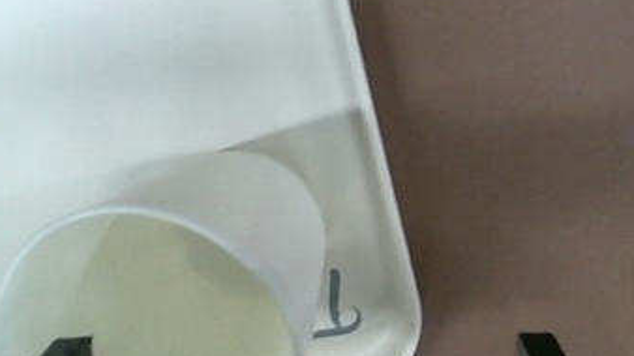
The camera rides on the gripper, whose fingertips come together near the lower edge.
Can you tell me the distance from the gripper's fingers to the cup at pixel (188, 276) in cm?
9.5 centimeters
